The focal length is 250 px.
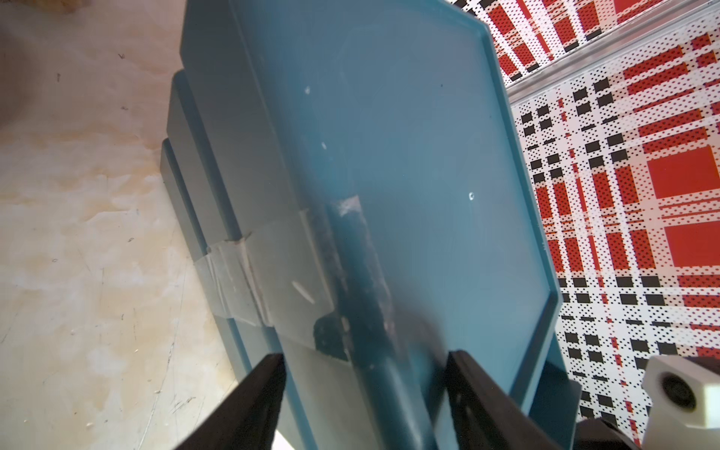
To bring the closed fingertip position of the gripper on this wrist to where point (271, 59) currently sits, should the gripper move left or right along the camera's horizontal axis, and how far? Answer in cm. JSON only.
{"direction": "left", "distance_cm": 2.3}

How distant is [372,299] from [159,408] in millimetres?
243

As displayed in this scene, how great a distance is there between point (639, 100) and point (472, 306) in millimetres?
668

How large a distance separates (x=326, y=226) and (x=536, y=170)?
720 millimetres

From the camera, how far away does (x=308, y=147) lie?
0.215 feet

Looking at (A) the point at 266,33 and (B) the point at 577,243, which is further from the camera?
(B) the point at 577,243

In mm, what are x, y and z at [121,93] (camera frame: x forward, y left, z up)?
(213, 202, 102)

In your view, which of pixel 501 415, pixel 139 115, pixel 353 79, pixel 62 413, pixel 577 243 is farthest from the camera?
pixel 577 243

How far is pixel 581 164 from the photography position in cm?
55.6

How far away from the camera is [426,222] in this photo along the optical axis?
0.10 meters

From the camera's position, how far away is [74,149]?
0.623ft

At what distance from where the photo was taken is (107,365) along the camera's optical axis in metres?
0.18

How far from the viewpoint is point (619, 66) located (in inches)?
19.97

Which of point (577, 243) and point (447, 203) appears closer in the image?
point (447, 203)

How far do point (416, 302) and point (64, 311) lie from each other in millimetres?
245

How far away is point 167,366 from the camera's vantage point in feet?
0.68

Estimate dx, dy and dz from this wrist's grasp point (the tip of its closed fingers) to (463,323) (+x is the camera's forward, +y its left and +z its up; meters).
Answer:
(0.013, -0.045, 0.010)

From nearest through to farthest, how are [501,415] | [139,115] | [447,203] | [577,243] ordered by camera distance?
[501,415] < [447,203] < [139,115] < [577,243]

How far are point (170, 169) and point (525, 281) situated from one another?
0.835 feet

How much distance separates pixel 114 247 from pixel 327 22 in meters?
0.23

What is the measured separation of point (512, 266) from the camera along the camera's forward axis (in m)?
0.16

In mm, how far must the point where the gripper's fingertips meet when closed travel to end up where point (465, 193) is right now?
92

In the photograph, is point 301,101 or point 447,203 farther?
point 447,203

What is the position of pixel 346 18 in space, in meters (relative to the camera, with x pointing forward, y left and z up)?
(0.085, 0.005, 0.064)

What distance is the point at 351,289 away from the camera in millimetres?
65

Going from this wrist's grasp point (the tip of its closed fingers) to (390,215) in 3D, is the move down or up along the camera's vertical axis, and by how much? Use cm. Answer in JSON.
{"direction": "up", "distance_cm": 5.3}

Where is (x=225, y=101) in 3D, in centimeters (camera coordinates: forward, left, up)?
(8.4, 4.5, 3.8)
